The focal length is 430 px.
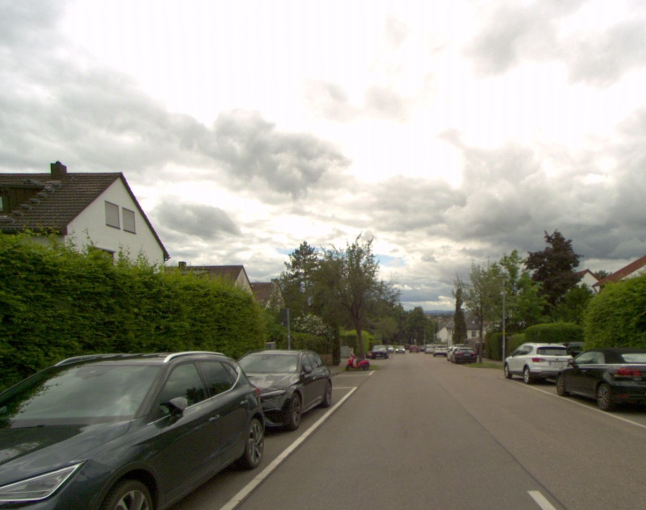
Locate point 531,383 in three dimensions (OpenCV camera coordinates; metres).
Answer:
(7.38, 4.37, 13.53)

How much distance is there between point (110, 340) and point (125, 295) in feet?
2.81

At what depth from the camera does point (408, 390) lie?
550 inches

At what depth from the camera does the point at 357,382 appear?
18.2 meters

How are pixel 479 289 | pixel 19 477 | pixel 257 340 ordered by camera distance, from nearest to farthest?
pixel 19 477 → pixel 257 340 → pixel 479 289

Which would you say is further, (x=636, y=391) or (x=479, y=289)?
(x=479, y=289)

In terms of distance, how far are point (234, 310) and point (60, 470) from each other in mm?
10939

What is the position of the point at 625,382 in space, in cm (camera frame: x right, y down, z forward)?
(620, 249, 747)

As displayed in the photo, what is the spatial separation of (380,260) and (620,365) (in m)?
21.8

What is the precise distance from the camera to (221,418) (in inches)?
185

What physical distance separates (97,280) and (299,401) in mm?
3976

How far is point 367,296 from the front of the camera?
2787cm

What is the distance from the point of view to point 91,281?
793 centimetres

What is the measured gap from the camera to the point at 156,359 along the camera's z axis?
32.8ft

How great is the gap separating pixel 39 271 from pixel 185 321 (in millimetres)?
4094

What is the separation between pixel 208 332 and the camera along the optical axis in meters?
12.2

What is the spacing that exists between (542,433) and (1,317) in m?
8.54

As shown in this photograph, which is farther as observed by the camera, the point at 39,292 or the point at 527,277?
the point at 527,277

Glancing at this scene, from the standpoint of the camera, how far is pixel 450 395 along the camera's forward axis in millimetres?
12666

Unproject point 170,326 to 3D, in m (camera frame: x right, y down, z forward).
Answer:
(-3.35, 1.67, 10.32)

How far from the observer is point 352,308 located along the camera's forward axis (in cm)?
3073

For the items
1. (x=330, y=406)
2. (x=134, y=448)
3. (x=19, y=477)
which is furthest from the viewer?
(x=330, y=406)

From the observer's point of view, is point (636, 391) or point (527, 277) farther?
point (527, 277)
